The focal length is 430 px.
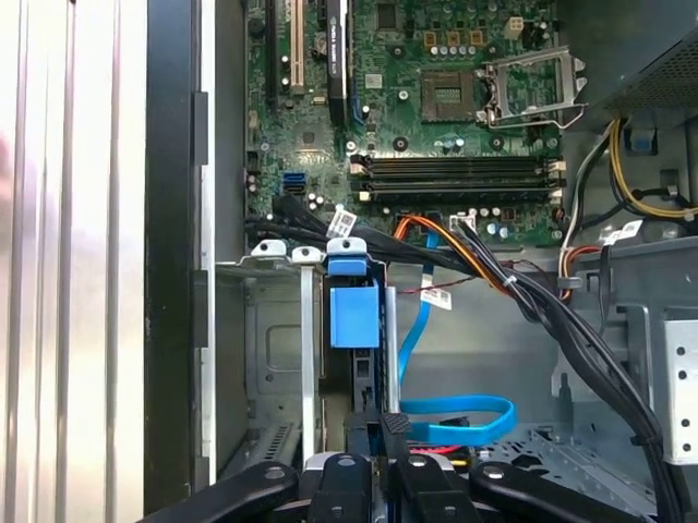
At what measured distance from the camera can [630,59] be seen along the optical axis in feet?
0.860

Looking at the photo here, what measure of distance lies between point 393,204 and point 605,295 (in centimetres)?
15.5

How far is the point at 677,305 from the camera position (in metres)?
0.219

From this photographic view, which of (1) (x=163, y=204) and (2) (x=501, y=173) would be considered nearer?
(1) (x=163, y=204)

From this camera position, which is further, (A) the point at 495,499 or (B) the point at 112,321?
(B) the point at 112,321

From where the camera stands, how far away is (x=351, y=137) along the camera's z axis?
33.6 centimetres

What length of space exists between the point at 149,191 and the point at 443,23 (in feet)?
0.923

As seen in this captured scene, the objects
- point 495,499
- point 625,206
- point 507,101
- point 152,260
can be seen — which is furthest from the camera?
point 507,101

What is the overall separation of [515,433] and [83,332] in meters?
0.351

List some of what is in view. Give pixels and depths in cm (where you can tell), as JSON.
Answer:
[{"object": "grey metal drive cage", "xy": [272, 360], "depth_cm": 34.0}, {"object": "green motherboard", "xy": [436, 110], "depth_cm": 33.6}, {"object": "flat blue cable", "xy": [464, 403]}, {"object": "disk", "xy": [353, 316], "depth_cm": 18.8}]

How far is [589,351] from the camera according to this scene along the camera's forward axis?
230mm

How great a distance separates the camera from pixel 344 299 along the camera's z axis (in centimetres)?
18.8

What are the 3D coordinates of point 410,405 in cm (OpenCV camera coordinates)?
(3.3, 7.1, 22.2)

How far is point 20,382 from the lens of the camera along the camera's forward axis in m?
0.341

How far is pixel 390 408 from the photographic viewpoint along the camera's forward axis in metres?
0.195

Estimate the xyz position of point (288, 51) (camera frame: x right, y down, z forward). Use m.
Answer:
(-0.046, -0.168, 0.334)

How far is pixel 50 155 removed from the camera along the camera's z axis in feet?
1.160
